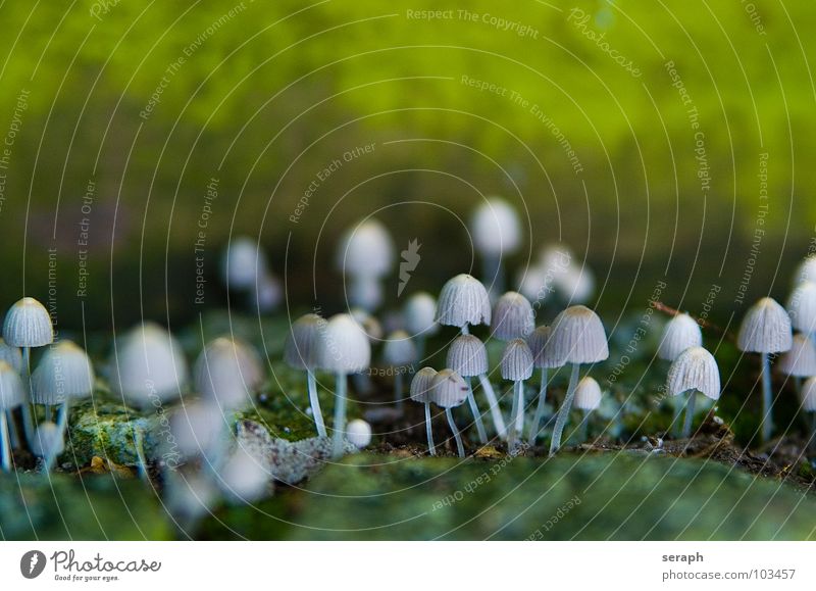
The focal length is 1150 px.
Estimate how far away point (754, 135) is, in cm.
24.2
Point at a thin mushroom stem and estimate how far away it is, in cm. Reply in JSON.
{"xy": [766, 399], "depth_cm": 22.9}
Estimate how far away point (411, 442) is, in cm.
21.9
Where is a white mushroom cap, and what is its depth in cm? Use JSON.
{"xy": [149, 365], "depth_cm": 21.0}
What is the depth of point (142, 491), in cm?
21.0
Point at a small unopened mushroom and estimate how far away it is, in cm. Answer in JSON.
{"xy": [575, 351], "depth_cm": 20.1}
